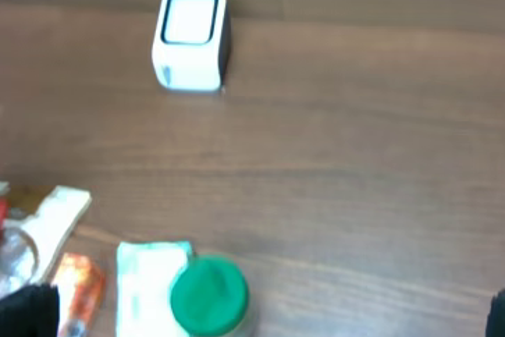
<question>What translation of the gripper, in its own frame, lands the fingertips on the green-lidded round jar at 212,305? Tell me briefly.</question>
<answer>Go 5.3cm to the left, 20.5cm down and 21.2cm forward.</answer>
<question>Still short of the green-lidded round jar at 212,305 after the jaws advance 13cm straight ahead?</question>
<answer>yep</answer>
